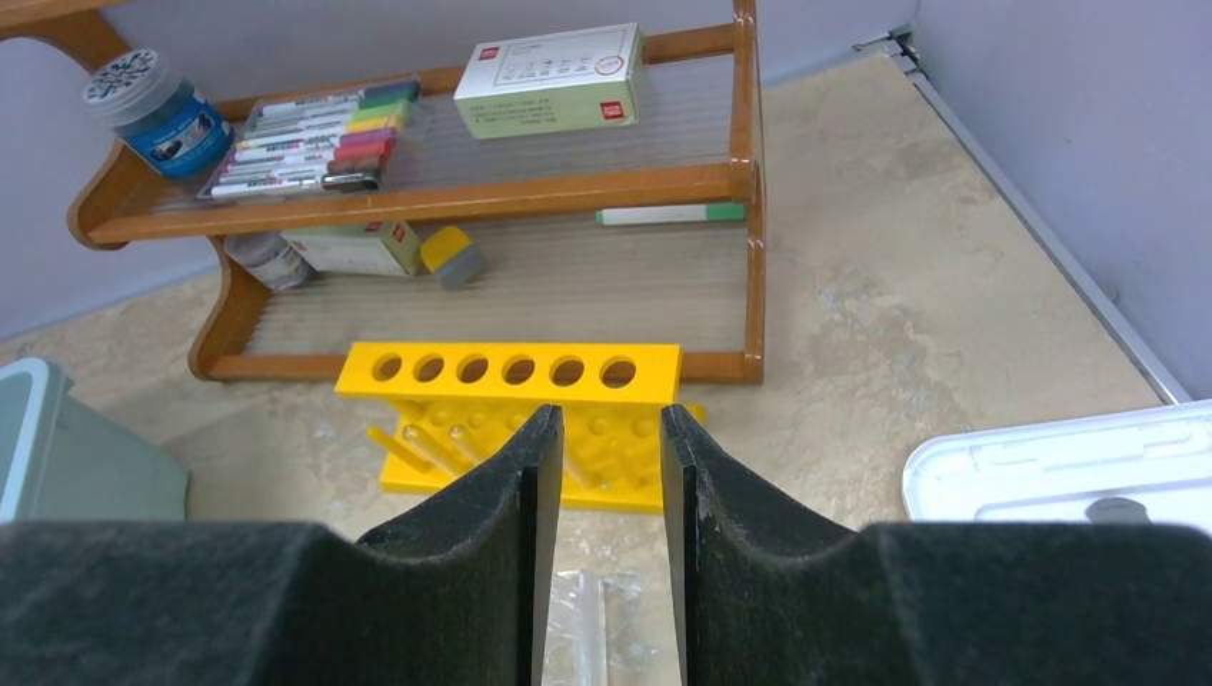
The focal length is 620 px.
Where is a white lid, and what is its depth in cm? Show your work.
Pixel: (132, 85)
Edge pixels: (90, 112), (167, 64)
Span in pixels = sqrt((167 - 90)^2 + (112 - 64)^2) = 91 px
Actual span: about 6.0 cm
Distance from the camera = focal length * actual span / span in pixels = 620 * 6.0 / 91 = 40.9 cm
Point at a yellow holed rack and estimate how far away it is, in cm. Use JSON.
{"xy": [465, 389], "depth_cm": 38.0}
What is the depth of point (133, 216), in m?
0.460
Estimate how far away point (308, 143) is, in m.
0.428
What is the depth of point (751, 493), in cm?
9.1
